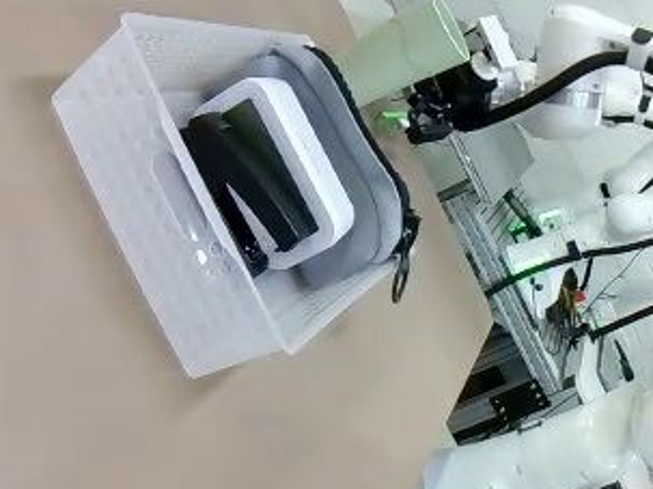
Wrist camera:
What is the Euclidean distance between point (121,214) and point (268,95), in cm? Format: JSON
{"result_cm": 15.5}
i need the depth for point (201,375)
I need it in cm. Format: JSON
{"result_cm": 45.5}
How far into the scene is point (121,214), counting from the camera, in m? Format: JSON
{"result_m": 0.448}
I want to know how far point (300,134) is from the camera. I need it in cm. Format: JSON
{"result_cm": 56.6}
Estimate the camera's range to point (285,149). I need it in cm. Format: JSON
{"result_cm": 55.3}
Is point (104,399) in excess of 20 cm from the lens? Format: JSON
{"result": true}
